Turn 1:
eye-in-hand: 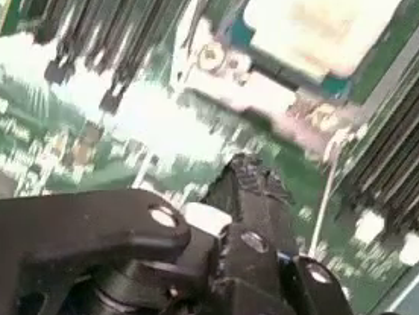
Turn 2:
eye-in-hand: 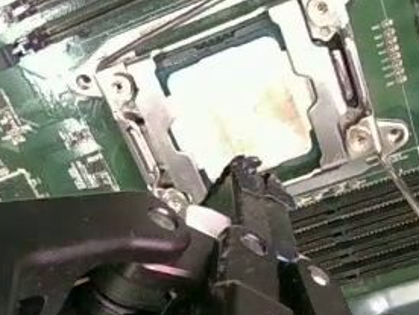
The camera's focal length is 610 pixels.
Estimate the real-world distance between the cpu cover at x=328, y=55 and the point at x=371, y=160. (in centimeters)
4.2 centimeters

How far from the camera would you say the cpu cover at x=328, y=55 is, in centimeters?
19.7 centimeters

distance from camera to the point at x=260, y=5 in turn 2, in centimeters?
19.7 centimeters

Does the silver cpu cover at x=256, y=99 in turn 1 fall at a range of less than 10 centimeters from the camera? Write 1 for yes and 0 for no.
0

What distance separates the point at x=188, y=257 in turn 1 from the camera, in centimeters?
11.6 centimeters

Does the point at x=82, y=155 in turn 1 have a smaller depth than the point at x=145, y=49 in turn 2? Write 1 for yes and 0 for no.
0

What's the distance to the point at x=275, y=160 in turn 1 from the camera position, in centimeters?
23.1 centimeters

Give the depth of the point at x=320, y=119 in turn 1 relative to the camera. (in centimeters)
21.9 centimeters

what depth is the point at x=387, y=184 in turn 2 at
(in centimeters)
21.9 centimeters

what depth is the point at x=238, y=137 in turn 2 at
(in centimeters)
20.8 centimeters

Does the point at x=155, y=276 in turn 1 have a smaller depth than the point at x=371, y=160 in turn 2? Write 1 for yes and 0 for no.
1

